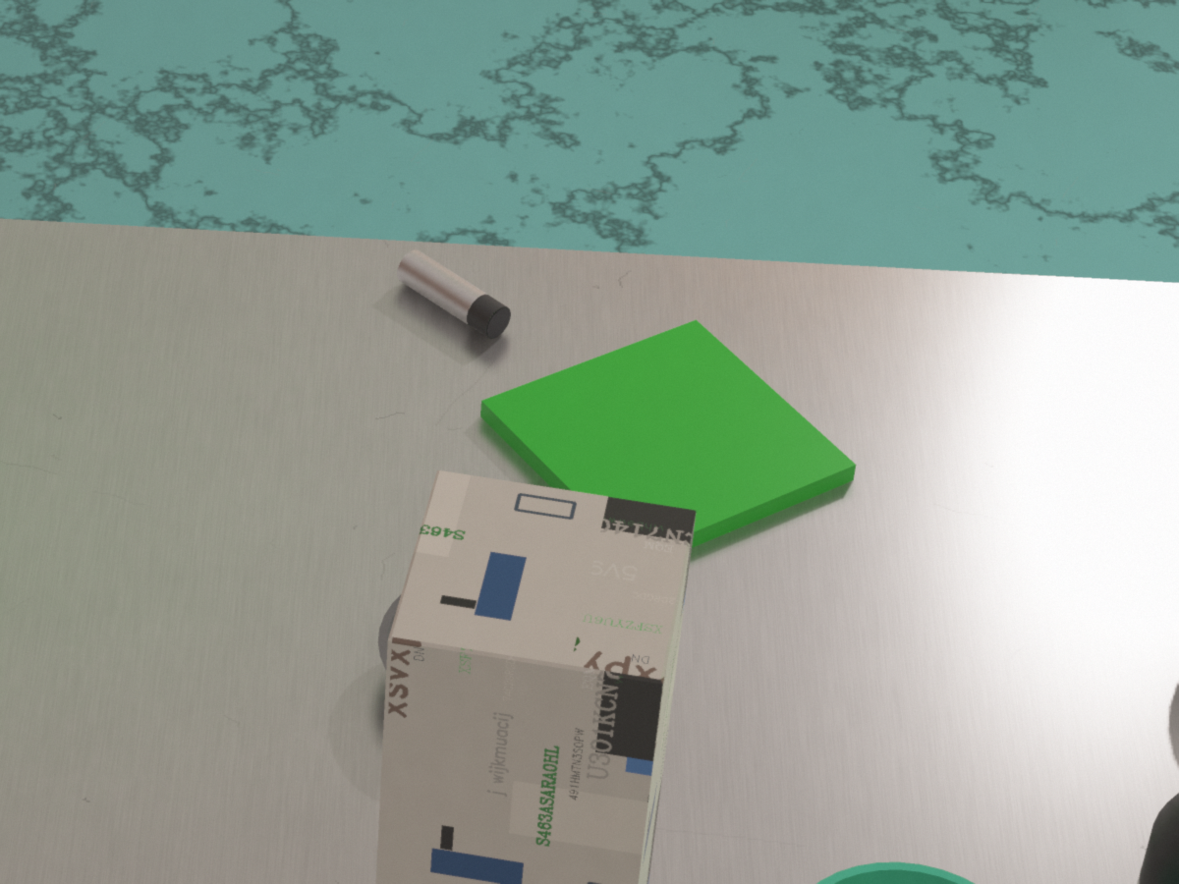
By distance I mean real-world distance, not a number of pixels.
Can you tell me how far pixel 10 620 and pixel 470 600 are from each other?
1.081 ft

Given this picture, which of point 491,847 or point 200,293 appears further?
point 200,293

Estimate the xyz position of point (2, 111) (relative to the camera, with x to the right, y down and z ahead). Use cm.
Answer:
(-44.4, -25.0, 246.2)

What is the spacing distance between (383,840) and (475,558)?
8.5 centimetres

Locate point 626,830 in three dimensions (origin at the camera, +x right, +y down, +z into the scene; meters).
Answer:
(0.010, 0.104, 0.873)

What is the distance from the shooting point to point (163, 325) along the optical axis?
126.9 cm

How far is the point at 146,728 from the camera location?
3.611 feet

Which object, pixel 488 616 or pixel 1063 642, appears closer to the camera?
pixel 488 616

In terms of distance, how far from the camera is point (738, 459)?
122.1cm

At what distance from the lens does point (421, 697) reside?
853mm

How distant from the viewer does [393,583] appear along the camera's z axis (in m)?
1.165

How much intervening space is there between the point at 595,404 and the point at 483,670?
404 millimetres

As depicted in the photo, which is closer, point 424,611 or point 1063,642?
point 424,611

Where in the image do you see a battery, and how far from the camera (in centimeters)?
(454,294), 127.8 centimeters

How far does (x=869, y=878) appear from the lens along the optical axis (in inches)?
36.39

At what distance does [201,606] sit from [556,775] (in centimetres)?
31.3

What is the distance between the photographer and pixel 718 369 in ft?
4.139

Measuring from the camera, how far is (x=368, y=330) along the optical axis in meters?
1.277
